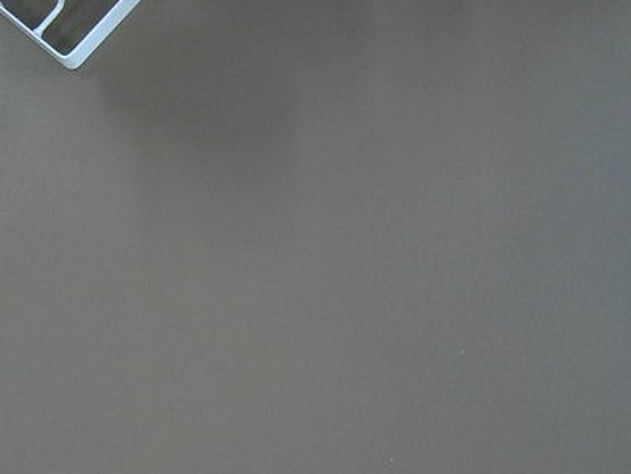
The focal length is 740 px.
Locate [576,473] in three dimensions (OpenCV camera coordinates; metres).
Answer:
(0.123, 0.112, 0.357)

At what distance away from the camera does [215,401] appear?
14.34 inches

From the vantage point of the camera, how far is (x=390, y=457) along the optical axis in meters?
0.358

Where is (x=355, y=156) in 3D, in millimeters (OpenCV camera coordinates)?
(20, -42, 393)

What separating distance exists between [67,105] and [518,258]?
25.3 cm

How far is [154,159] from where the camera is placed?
39.3 centimetres

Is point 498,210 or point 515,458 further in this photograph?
point 498,210

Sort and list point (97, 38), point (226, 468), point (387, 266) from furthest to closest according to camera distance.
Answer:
point (97, 38)
point (387, 266)
point (226, 468)

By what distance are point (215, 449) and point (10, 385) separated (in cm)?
11.1

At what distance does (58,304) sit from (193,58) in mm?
152

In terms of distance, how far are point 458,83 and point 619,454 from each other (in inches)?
7.91

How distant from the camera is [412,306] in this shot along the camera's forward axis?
14.77 inches

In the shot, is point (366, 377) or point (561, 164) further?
point (561, 164)

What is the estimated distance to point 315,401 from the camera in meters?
0.364

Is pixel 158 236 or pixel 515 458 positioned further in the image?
pixel 158 236

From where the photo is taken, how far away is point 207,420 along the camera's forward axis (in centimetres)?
36.2

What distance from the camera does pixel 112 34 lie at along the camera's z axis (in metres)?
0.410

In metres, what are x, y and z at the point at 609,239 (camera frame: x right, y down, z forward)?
(0.146, 0.002, 0.383)

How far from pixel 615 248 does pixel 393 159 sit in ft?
0.389

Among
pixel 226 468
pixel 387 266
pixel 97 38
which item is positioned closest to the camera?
pixel 226 468

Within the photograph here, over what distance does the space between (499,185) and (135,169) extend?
190 millimetres

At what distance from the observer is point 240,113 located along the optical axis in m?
0.399

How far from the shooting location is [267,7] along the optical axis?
41.3cm
